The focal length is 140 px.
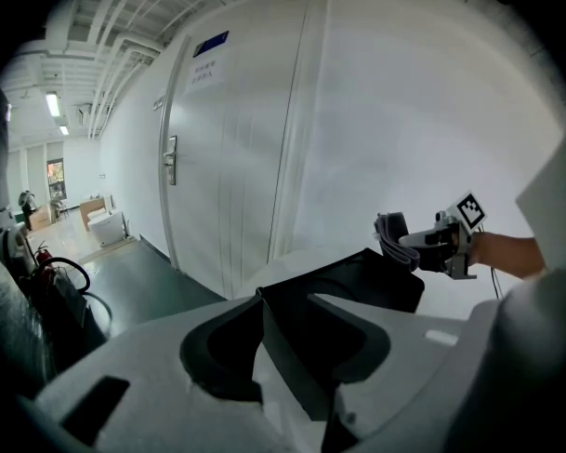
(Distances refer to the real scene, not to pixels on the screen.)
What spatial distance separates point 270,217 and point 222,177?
33.9cm

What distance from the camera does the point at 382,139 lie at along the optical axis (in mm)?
383

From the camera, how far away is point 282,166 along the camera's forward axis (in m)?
0.55

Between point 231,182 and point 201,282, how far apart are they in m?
0.95

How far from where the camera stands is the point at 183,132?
70.0 centimetres

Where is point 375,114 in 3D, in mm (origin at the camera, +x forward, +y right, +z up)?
(364, 328, 398)

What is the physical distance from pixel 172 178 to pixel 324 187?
1039mm

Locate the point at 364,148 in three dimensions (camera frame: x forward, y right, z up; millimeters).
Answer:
(416, 287, 277)

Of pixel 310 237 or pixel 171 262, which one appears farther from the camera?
pixel 171 262

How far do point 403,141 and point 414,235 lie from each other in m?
0.39

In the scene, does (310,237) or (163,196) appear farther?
(163,196)

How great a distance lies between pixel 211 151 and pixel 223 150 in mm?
92

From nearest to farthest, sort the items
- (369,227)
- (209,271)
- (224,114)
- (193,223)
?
1. (369,227)
2. (224,114)
3. (193,223)
4. (209,271)

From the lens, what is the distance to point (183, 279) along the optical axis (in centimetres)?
113.3

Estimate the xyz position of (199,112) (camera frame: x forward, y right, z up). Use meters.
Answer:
(0.616, -0.490, 0.672)

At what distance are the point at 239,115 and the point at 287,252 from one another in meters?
0.69

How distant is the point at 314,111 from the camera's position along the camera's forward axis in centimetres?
43.6

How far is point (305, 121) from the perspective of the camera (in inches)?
18.14

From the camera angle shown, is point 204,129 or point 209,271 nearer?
point 204,129

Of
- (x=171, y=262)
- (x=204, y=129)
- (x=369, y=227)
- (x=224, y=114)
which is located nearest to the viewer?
(x=369, y=227)

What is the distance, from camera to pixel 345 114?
1.324 feet

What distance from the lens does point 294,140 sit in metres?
0.50

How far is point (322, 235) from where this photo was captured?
56.7cm
